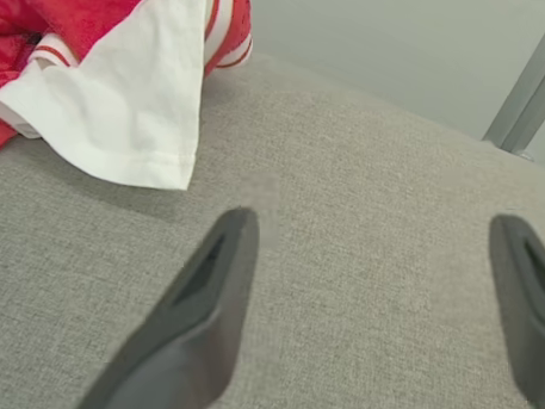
(1) What's the z-distance of the spot at column 55, row 140 from the camera?
A. 20.9 in B. 9.9 in
Solution: B.
(2) How far would I have to move to get from the spot at column 371, row 234 to the spot at column 55, row 140 in a straight line?
A. 3.8 in B. 9.2 in C. 14.3 in D. 5.9 in
Solution: D.
(3) Can you tell me whether the spot at column 452, row 24 or the spot at column 288, row 299 is closer to the camera?
A. the spot at column 288, row 299 B. the spot at column 452, row 24
Solution: A.
(4) Estimate the real-world distance between the spot at column 452, row 24 and the spot at column 47, row 268.
A. 7.3 in B. 22.7 in C. 12.9 in
Solution: B.
(5) is the spot at column 47, row 268 further away than 20 in from cam
A. No B. Yes
Solution: A.
(6) From where this photo was taken, how far away is the spot at column 371, row 234?
A. 11.5 in B. 23.8 in C. 5.5 in D. 2.7 in
Solution: A.
(7) Between the spot at column 288, row 299 and the spot at column 371, row 357, how far is it?
A. 1.1 in B. 1.6 in
Solution: B.
(8) From this vantage point, how far off is the spot at column 371, row 357?
A. 4.3 in B. 9.2 in C. 19.7 in D. 42.3 in
Solution: B.
